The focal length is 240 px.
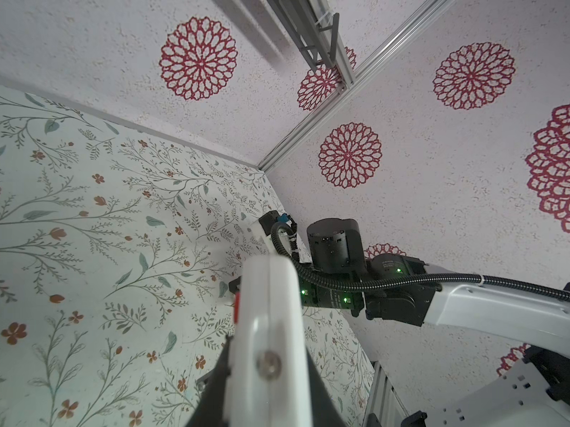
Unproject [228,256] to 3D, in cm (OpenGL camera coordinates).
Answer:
(-11.9, -8.1, -48.2)

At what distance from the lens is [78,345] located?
0.228 meters

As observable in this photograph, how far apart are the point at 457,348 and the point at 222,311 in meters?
0.678

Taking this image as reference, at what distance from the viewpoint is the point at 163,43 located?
16.82 inches

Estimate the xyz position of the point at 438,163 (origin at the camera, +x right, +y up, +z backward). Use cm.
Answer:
(43.4, 13.6, -71.9)

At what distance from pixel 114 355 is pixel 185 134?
518 mm

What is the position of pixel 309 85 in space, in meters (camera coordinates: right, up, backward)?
(0.069, 0.366, -0.735)

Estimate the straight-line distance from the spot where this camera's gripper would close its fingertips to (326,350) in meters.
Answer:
0.562

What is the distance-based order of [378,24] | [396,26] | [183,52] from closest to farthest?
[183,52] < [378,24] < [396,26]

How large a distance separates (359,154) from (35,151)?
0.785 metres

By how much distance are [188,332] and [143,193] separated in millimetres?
229

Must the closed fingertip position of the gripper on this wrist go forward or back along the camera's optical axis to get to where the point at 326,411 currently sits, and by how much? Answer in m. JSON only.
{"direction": "back", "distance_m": 0.033}

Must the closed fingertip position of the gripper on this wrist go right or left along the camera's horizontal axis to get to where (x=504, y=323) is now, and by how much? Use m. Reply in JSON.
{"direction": "right", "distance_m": 0.270}

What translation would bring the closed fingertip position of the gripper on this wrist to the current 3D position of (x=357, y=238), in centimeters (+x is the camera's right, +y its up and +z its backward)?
(9.9, 2.0, -22.1)

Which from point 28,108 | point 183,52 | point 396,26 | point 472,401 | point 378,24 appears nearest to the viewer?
point 28,108

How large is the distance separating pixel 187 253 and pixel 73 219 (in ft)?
0.540

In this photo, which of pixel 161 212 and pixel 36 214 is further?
pixel 161 212

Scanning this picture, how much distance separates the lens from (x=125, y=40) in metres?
0.388

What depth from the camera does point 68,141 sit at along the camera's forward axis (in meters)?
0.336

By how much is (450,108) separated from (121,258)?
85.5 cm

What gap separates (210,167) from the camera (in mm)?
620

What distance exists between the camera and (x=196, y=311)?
14.06 inches

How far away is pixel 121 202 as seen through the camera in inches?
13.93

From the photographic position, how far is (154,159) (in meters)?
0.463

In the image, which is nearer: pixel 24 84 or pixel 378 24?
pixel 24 84

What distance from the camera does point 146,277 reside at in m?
0.322

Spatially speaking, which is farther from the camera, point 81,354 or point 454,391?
point 454,391
